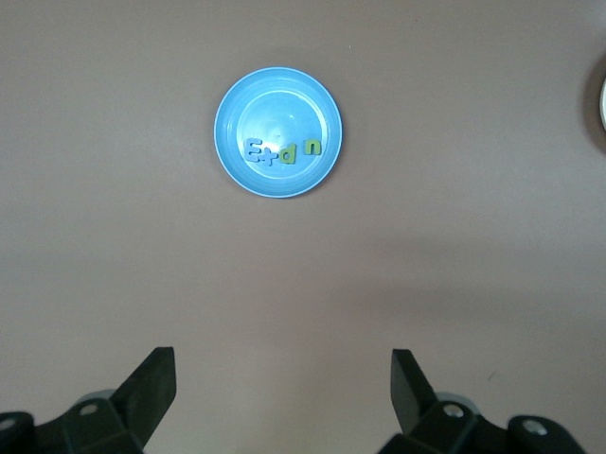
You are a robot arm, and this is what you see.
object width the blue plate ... 198mm
